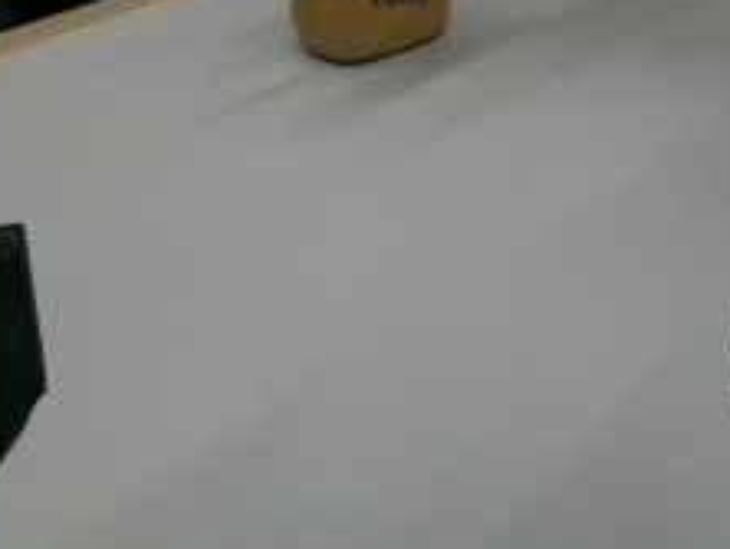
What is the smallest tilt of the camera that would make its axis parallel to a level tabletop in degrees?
40
